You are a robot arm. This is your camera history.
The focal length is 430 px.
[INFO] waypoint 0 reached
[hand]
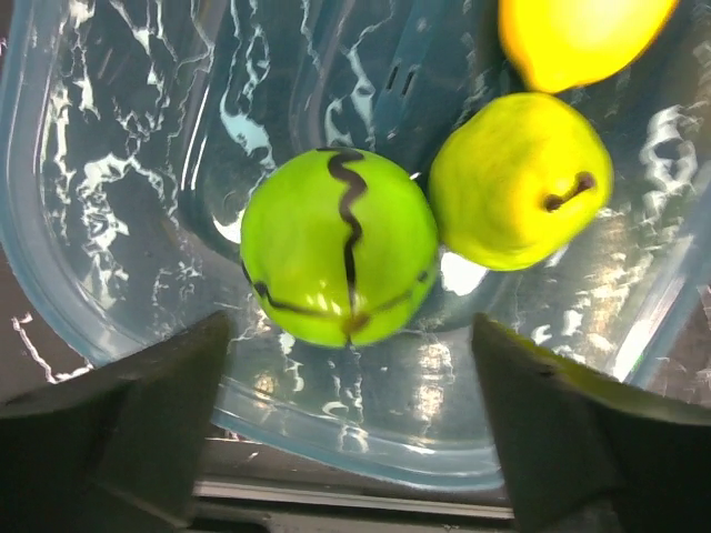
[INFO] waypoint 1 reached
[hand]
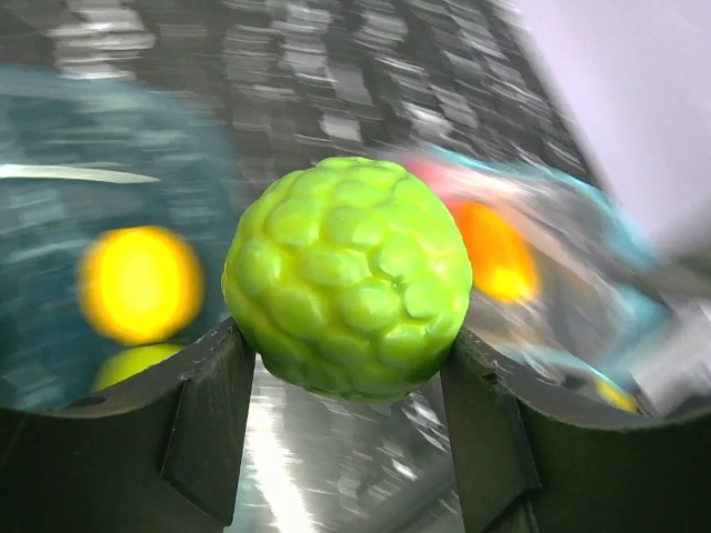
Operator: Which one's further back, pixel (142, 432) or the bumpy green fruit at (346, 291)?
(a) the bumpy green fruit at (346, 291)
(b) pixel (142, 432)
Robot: (a)
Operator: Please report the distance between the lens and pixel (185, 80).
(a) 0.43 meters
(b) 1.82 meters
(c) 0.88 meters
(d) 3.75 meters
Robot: (a)
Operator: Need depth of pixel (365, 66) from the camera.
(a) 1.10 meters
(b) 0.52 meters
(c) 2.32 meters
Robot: (b)
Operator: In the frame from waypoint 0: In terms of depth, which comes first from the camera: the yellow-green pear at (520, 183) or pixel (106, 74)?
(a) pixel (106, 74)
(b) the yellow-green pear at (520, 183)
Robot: (b)
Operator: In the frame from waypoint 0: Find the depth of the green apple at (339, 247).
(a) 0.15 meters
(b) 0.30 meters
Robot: (a)
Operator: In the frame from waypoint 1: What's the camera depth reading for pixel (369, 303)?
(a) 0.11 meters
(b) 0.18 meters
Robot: (a)
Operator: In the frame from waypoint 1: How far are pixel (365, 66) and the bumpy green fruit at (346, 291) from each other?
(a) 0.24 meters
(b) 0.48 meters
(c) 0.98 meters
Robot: (b)
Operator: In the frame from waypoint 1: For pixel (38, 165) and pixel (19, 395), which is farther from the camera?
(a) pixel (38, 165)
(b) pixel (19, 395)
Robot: (a)
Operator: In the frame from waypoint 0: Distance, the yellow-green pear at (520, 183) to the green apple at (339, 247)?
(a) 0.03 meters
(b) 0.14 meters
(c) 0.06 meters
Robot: (c)
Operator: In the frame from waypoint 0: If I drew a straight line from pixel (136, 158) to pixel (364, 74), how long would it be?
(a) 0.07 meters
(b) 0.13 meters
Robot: (b)
